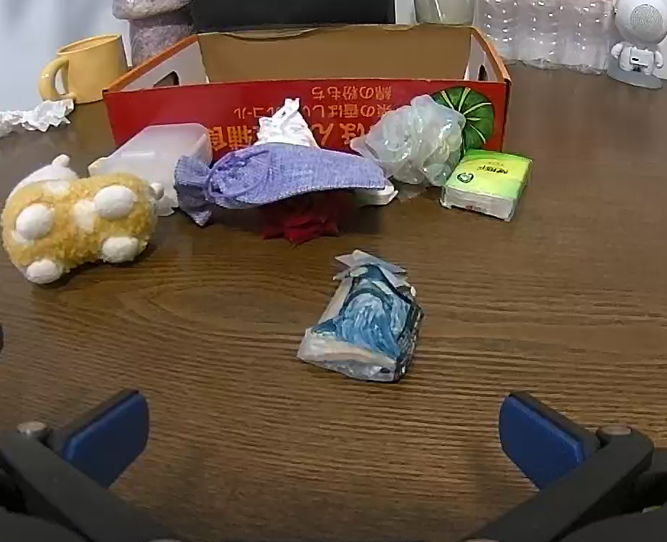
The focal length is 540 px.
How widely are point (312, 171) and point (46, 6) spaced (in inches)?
32.48

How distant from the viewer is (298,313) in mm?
283

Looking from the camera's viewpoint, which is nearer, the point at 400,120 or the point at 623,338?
the point at 623,338

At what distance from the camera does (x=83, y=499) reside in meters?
0.06

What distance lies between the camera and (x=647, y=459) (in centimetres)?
7.7

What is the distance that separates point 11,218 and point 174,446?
0.592 feet

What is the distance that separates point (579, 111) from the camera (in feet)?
1.75

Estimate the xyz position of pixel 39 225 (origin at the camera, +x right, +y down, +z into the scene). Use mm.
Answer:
(-173, -27, 285)

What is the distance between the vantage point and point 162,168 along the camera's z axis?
356mm

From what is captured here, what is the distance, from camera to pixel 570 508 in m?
0.06

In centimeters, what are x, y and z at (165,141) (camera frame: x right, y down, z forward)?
(-12.6, -9.7, 38.6)

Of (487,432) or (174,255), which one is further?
(174,255)

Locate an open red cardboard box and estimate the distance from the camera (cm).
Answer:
[194, 112], 41.3 cm

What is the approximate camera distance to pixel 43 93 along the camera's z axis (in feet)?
1.97

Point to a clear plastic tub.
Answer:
(162,152)

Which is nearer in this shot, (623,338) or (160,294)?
(623,338)

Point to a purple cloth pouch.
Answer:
(296, 177)

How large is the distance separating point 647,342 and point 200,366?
230mm

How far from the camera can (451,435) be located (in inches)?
8.45

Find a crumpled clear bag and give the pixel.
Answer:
(419, 141)

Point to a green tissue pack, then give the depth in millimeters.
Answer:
(488, 181), 351 millimeters

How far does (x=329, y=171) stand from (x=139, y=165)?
0.14 meters
